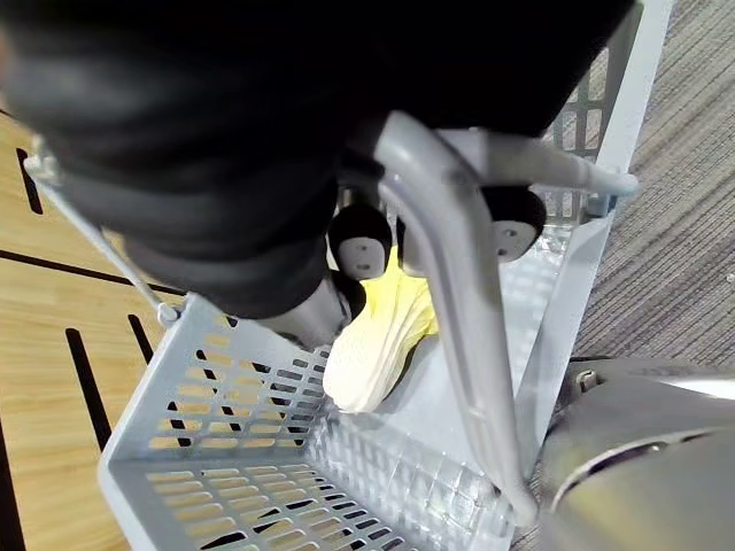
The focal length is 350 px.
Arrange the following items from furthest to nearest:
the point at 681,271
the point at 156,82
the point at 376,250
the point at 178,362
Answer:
1. the point at 681,271
2. the point at 178,362
3. the point at 376,250
4. the point at 156,82

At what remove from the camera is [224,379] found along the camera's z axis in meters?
0.28

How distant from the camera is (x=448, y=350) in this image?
0.07 m

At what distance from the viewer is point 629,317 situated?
0.45 metres

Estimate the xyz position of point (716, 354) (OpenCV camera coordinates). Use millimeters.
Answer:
(435, 79, 415)

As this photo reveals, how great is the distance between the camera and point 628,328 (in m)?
0.45

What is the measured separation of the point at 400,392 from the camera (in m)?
0.33

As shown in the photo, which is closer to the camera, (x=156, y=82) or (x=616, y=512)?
(x=156, y=82)

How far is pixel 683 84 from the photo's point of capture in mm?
450

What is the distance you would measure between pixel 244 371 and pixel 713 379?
29.2cm

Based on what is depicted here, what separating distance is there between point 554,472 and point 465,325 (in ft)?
0.40

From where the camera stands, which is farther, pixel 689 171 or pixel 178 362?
pixel 689 171

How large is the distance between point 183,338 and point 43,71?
0.775ft

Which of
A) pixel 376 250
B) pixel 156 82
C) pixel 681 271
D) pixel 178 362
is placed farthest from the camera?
pixel 681 271

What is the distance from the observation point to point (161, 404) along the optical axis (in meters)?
0.25

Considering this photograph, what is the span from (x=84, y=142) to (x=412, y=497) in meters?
0.33

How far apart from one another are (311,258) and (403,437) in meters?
0.29

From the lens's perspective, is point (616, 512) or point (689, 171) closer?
point (616, 512)

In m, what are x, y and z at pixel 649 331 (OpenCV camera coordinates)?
(0.372, 0.054, 0.443)

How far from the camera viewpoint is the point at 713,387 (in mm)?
151

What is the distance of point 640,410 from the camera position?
0.15 m

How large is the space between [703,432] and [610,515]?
0.04 metres

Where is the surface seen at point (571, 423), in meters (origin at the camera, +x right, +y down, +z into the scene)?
(0.101, 0.064, 0.164)
